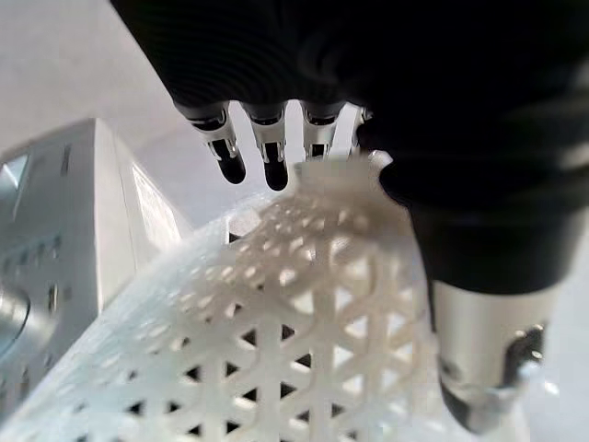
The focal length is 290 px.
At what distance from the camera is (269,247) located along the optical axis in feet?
0.54

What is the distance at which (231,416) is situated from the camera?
0.391ft

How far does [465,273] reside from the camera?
0.06 metres

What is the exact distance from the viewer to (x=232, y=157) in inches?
6.05

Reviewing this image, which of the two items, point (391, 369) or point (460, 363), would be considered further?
point (391, 369)

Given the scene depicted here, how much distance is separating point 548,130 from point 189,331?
140 mm

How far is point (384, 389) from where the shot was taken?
0.12 metres

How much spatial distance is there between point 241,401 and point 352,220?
3.86 inches

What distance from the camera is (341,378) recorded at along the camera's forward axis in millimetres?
124

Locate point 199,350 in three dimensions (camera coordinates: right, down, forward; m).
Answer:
(-0.046, 0.051, 0.130)

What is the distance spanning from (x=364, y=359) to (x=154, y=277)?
0.10 m

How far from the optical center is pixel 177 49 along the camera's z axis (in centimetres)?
6.6

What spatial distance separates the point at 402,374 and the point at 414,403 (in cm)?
1.2

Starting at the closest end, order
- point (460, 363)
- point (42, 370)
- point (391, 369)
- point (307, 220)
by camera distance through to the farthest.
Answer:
point (460, 363) → point (42, 370) → point (391, 369) → point (307, 220)

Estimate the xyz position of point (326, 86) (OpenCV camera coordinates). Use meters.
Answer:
(0.006, -0.036, 0.069)

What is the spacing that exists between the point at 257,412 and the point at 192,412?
0.03 metres

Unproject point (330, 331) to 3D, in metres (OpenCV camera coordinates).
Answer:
(0.014, 0.042, 0.130)

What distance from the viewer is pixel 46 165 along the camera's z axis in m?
0.26

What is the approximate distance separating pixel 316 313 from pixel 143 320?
2.77 inches

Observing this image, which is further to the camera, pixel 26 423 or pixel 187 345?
pixel 187 345

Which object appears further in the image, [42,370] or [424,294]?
[424,294]

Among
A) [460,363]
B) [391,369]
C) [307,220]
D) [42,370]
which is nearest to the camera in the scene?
[460,363]

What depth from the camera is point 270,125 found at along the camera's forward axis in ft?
0.44
